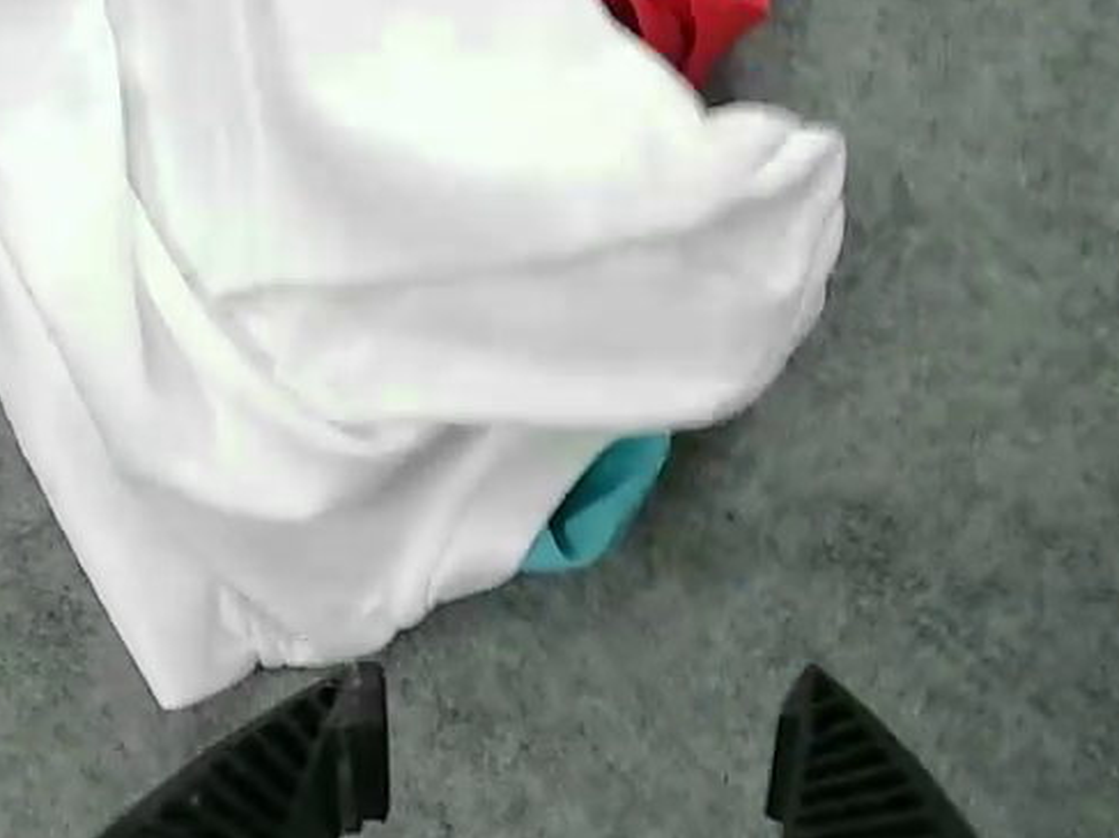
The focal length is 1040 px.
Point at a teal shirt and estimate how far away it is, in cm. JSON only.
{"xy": [605, 497], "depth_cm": 24.2}
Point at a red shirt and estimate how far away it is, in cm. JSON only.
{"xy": [685, 14], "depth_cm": 21.6}
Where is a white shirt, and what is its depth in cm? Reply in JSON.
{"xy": [343, 281], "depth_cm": 21.5}
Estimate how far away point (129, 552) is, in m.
0.241
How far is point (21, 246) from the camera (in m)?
0.226
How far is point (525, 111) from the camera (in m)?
0.199
